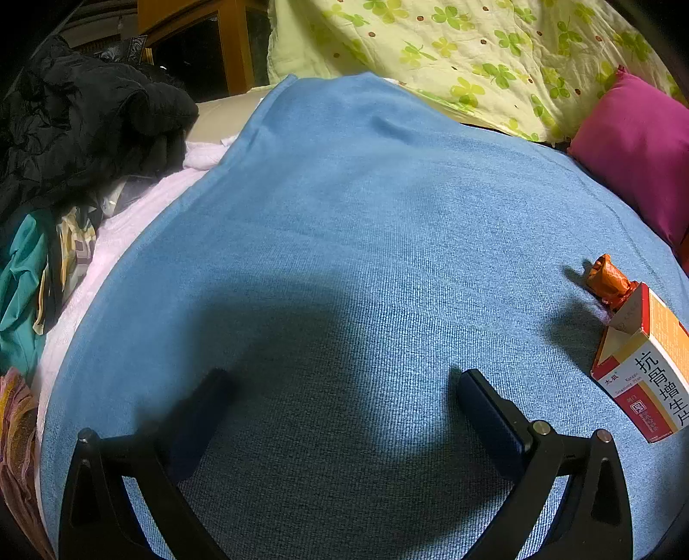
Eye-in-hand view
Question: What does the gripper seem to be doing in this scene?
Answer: It seems to be getting ready to pick up or move something lying on the blue cloth.

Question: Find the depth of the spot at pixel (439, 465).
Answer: That's 8.1 cm.

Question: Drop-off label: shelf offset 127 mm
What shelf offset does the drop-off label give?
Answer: 127 mm

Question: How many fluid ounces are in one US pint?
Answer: There are 16 US fluid ounces in one US pint.

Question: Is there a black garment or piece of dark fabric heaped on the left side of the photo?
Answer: Yes, a puffy black heap of fabric is on the left.

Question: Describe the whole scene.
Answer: An open two-fingered gripper hovers over a wide blue cloth, with a small box and a crumpled orange item on the right. A magenta cushion and a yellow-green fabric with a leafy print are at the back. Piles of clothes and fabric lie along the left side.

